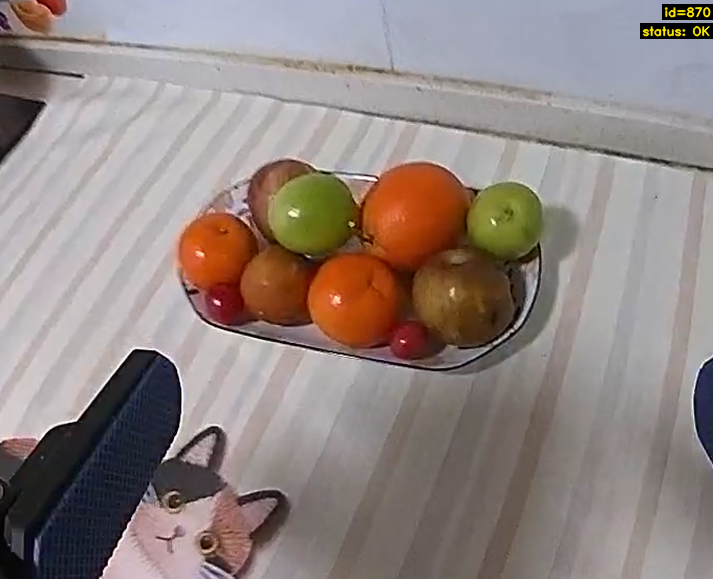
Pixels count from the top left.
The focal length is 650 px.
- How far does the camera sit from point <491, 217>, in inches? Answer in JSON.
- {"estimate_in": 16.3}
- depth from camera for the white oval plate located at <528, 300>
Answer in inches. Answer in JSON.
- {"estimate_in": 16.8}
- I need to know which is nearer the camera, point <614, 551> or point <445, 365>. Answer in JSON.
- {"estimate": "point <614, 551>"}
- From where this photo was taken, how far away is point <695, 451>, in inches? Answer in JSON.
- {"estimate_in": 14.5}
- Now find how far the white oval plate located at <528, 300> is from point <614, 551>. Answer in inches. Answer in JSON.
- {"estimate_in": 6.9}
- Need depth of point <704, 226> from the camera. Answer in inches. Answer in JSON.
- {"estimate_in": 18.0}
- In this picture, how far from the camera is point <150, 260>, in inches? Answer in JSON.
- {"estimate_in": 21.5}
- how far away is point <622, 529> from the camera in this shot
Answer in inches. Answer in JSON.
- {"estimate_in": 14.0}
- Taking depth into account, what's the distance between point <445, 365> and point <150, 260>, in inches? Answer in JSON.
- {"estimate_in": 10.9}
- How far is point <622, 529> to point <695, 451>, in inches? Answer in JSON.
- {"estimate_in": 2.8}
